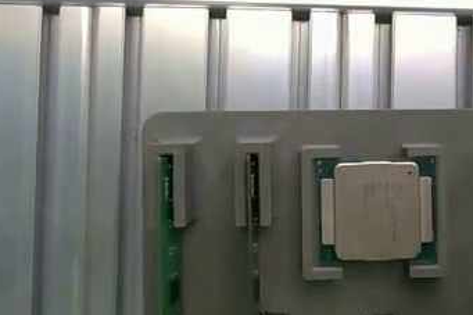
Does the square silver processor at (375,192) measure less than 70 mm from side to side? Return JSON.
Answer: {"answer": true}
